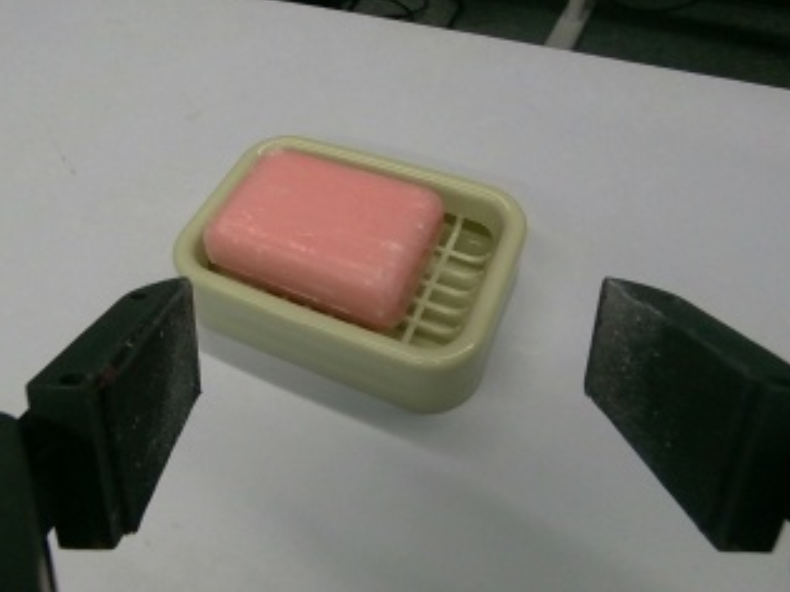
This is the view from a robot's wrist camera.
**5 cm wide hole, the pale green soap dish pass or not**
nope

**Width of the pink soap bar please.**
5.3 cm

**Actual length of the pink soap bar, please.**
7.6 cm

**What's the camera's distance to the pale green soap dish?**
17.3 cm

